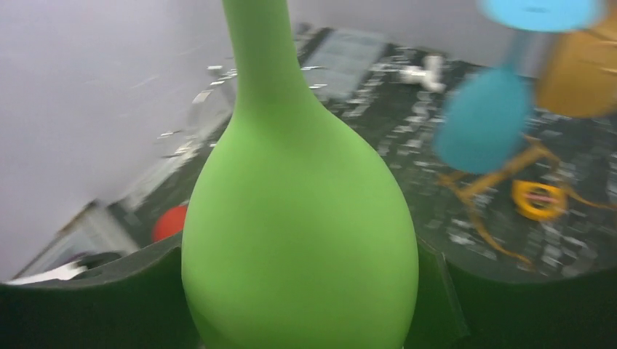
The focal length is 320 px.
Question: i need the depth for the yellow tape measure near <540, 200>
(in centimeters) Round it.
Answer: 47 cm

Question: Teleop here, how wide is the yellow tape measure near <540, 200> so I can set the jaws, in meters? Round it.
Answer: 0.08 m

